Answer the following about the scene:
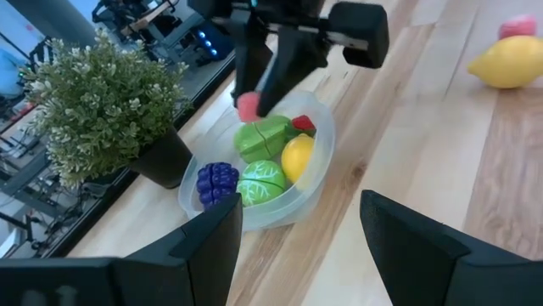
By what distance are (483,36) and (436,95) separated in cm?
10.6

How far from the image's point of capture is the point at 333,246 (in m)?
0.239

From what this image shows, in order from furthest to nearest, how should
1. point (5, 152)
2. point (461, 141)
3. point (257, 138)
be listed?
point (5, 152), point (257, 138), point (461, 141)

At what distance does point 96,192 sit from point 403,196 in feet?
1.600

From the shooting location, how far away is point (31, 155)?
2677 mm

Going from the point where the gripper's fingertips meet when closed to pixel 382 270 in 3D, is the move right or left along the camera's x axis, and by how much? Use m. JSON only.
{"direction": "right", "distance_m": 0.025}

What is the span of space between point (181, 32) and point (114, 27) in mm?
908

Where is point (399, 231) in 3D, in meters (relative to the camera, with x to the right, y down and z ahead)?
(0.035, 0.021, 0.077)

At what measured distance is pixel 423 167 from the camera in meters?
0.248

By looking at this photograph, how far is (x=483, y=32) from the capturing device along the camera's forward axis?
1.062ft

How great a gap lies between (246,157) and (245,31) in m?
0.141

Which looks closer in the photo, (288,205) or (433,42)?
(288,205)

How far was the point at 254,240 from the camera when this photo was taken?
28.4 centimetres

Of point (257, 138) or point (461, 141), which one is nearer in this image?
point (461, 141)

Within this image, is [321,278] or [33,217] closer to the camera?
[321,278]

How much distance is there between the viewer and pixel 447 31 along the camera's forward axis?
357mm

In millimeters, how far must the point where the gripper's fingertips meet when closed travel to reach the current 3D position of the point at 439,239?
53

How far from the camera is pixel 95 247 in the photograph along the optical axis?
1.381 ft

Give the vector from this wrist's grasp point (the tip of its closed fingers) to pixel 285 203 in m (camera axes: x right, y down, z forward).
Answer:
(-0.001, 0.022, 0.124)

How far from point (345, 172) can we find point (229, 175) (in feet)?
0.407

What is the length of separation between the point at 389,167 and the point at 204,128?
13.76 inches

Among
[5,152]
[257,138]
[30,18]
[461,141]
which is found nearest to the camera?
[461,141]

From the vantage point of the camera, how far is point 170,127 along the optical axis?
0.383 metres

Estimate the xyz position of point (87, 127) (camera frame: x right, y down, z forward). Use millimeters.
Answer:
(-204, -30, 297)

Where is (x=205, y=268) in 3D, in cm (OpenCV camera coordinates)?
(-1.7, 2.8, 6.7)

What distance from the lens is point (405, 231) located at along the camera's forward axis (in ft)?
0.244

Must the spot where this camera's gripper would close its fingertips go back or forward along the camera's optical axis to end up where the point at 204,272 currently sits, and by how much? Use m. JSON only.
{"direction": "back", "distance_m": 0.043}
